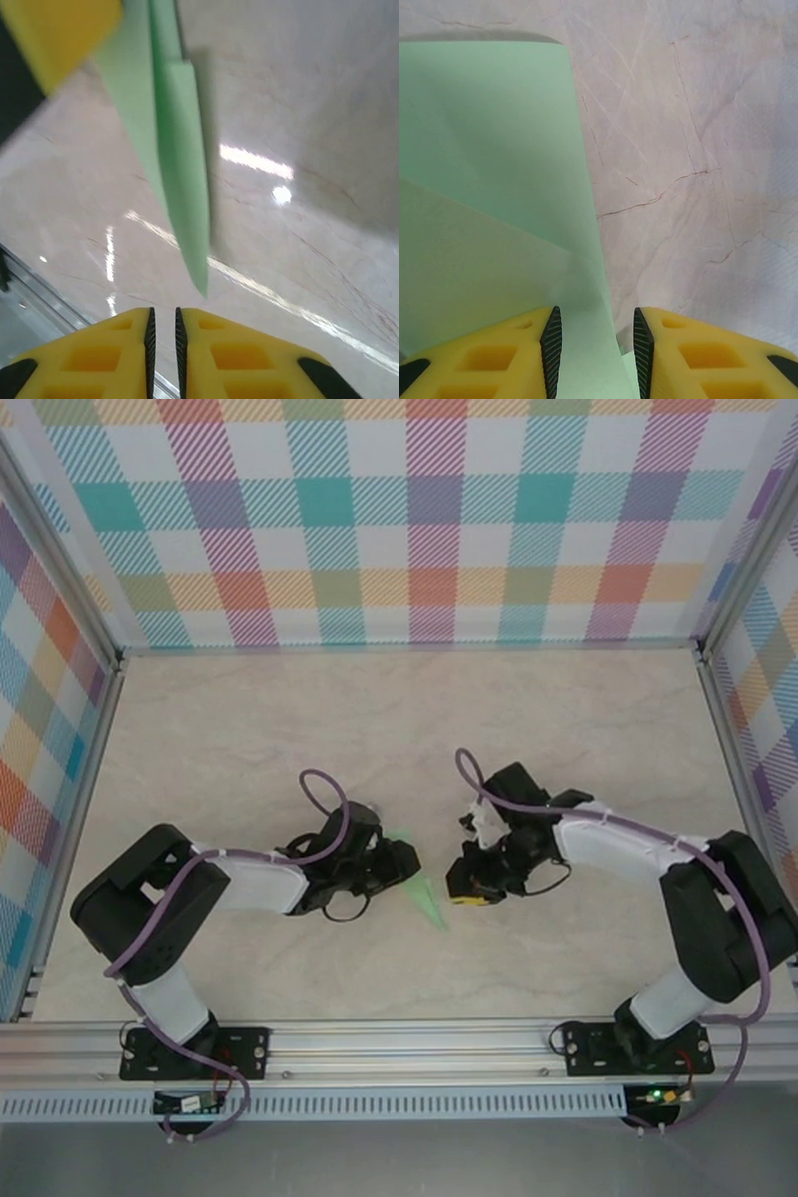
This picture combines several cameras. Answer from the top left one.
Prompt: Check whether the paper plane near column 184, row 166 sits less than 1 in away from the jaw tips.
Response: no

